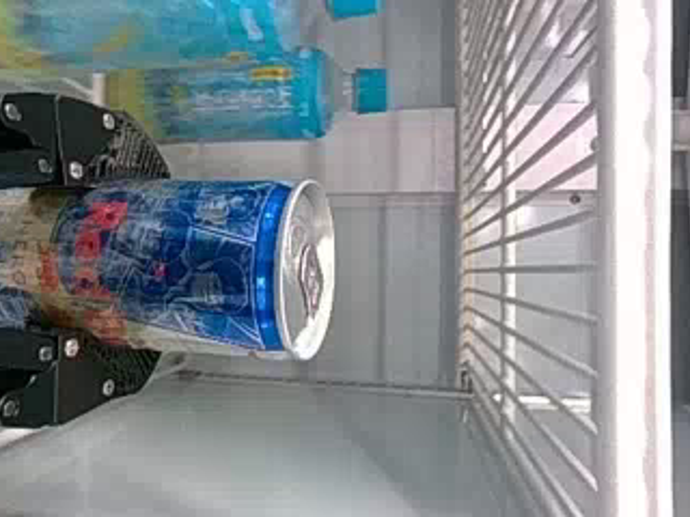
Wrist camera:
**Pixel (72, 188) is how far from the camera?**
0.138 m

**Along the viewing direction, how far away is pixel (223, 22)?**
0.199 m

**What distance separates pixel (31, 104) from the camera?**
0.116 m

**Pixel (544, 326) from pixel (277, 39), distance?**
0.374 m

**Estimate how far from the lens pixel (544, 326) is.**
0.462 m

